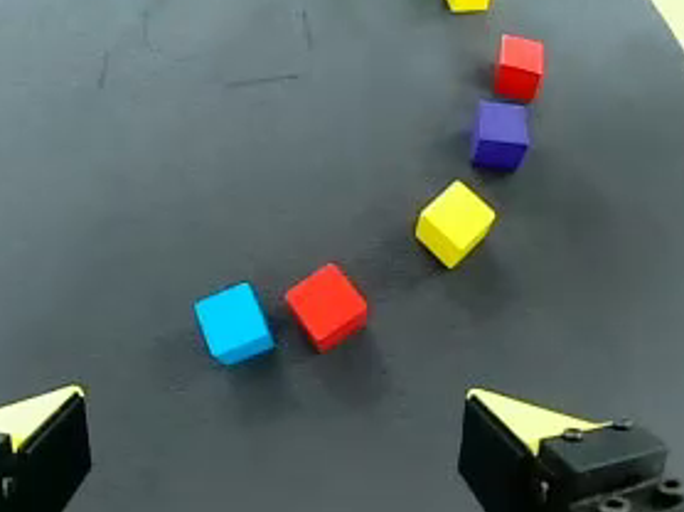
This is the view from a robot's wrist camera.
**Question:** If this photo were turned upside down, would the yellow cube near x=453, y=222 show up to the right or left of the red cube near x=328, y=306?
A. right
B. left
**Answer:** B

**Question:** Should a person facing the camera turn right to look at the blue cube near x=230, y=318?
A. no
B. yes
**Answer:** B

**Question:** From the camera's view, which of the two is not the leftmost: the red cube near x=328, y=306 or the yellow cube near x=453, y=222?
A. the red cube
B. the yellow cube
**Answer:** B

